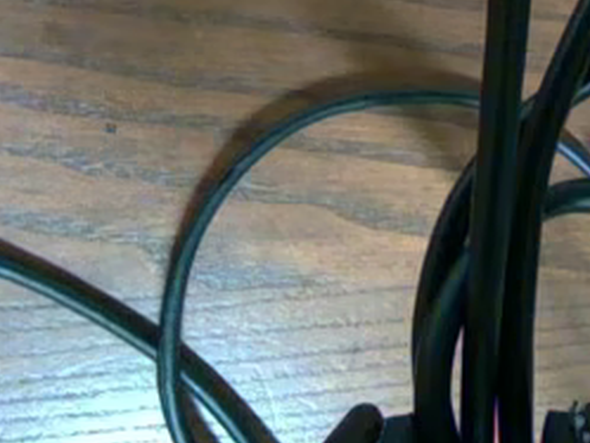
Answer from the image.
Input: Depth to the spot at pixel [396, 164], please. No need to be exact.
Output: 8 inches.
Input: Camera distance of the spot at pixel [169, 413]? No need to be exact.
Output: 7 inches.
Input: How far away does the spot at pixel [164, 136] sit from the point where this was shot? No need to be exact.
Output: 7 inches.
Input: I want to know how far the spot at pixel [283, 245] is from the camera. No need to be exact.
Output: 8 inches.
Input: Could you estimate how far the spot at pixel [197, 10] is from the camera? No need to be exact.
Output: 7 inches.
Input: Tell me how far into the scene the spot at pixel [212, 72] sits, measured from the camera. No need to be exact.
Output: 7 inches.
